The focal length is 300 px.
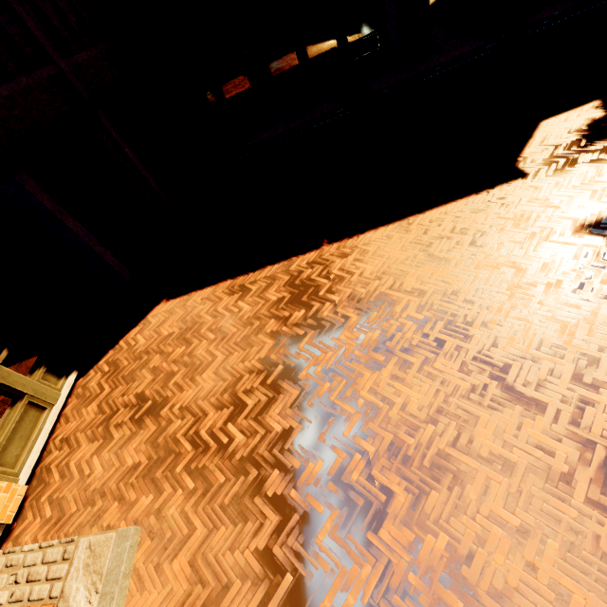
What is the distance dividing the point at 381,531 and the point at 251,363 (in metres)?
2.90

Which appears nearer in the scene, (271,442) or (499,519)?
(499,519)

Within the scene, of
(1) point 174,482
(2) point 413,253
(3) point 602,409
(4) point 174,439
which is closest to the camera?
(3) point 602,409

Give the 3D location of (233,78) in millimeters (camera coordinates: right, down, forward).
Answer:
(-2663, -8605, 11594)

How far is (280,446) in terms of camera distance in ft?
13.2

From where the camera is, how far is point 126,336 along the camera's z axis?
22.3 ft

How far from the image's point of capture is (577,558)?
2559 millimetres

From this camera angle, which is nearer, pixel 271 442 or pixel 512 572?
pixel 512 572

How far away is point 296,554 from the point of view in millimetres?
3240

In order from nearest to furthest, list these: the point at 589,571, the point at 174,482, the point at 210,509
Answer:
the point at 589,571, the point at 210,509, the point at 174,482

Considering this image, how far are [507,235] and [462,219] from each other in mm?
836

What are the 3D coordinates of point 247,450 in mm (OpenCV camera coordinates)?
(-771, 2014, 4145)

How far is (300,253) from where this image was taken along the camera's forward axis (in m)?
6.51

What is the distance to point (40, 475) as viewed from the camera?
5137 millimetres

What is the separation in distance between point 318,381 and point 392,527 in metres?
1.89

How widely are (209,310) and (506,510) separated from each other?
5.54m

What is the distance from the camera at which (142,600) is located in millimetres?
3457

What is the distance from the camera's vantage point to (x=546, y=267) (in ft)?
14.2

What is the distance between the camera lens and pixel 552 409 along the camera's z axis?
10.7 feet

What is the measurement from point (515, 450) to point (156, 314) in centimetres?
683

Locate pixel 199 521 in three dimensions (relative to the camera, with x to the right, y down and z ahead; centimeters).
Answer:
(-130, 271, 379)

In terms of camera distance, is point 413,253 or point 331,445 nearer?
point 331,445

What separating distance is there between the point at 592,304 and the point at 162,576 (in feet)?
20.1
